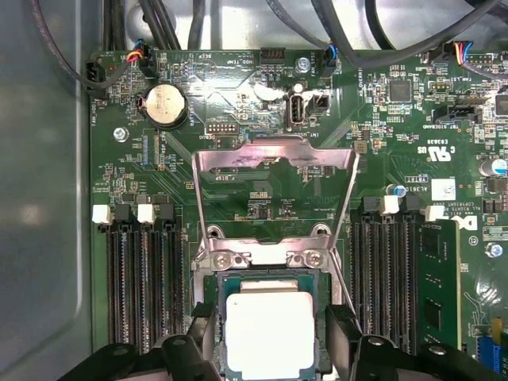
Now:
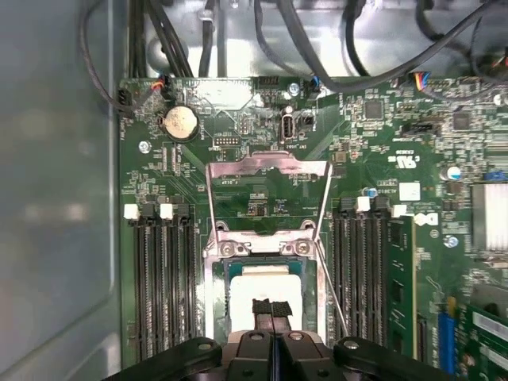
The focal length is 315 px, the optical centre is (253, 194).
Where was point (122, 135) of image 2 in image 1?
[93, 120]
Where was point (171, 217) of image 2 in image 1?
[151, 221]
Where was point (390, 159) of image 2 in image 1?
[419, 150]
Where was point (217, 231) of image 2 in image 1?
[210, 238]
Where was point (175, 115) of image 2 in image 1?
[158, 95]
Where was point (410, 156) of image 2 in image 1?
[444, 147]
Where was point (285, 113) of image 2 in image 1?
[293, 93]
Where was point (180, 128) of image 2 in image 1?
[164, 112]
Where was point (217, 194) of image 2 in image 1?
[209, 193]
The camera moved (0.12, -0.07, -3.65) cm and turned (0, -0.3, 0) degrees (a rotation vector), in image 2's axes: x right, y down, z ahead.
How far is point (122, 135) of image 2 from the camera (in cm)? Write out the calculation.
Same point in image 1: (93, 120)
Lens distortion: small
Corrected for the turn = (93, 120) rotated by (0, 0.3, 0) degrees = (95, 120)
Disparity in x = 95 - 122 = -27 px
Pixels from centre = 95 - 253 = -158 px
Depth = (focal length * move right - pixels from centre * move ahead) / disparity = (315 * 0.12 - (-158) * (-3.65)) / (-27) = (37.8 - 576.7) / (-27) = -538.9 / (-27) = 20.0 cm
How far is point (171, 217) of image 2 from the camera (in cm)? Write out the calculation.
Same point in image 1: (151, 221)
Lens distortion: small
Corrected for the turn = (151, 221) rotated by (0, 0.3, 0) degrees = (153, 221)
Disparity in x = 153 - 171 = -18 px
Pixels from centre = 153 - 253 = -100 px
Depth = (focal length * move right - pixels from centre * move ahead) / disparity = (315 * 0.12 - (-100) * (-3.65)) / (-18) = (37.8 - 365) / (-18) = -327.2 / (-18) = 18.2 cm
